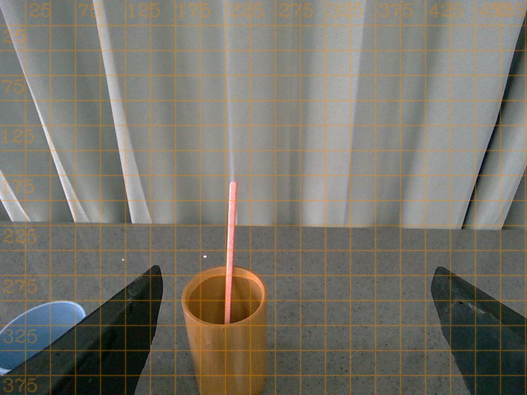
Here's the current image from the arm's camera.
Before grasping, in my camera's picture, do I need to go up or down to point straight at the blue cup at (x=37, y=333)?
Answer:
Down.
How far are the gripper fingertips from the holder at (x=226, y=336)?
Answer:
~213 mm.
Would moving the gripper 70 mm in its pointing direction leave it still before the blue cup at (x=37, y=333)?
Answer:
Yes.
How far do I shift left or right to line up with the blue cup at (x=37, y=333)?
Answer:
Left 242 mm.
